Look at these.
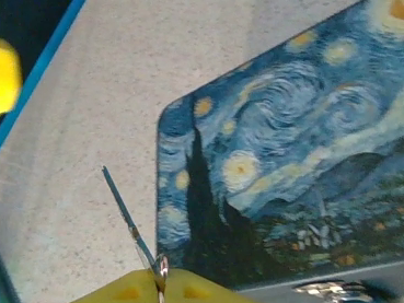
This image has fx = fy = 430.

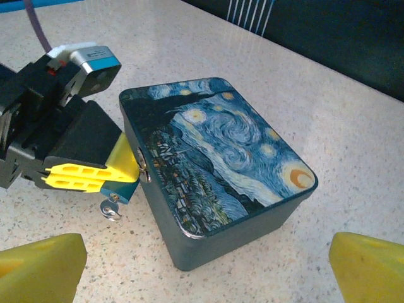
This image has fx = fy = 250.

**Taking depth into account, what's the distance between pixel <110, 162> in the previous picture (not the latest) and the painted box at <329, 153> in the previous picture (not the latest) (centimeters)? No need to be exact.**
Approximately 28cm.

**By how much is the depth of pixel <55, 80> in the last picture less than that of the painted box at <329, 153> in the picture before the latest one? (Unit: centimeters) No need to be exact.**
4cm.

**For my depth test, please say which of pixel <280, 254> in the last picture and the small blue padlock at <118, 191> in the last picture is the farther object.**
Pixel <280, 254> in the last picture.

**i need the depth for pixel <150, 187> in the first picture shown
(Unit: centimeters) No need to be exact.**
Approximately 39cm.

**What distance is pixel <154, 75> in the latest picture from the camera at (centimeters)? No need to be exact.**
Approximately 42cm.

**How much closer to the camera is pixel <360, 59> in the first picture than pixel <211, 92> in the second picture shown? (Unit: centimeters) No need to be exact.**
7cm.

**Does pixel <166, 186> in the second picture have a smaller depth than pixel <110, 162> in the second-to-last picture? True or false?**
True.

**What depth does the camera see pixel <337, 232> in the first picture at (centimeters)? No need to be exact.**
Approximately 19cm.

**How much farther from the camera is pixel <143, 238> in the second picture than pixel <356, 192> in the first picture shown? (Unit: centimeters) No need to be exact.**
5cm.

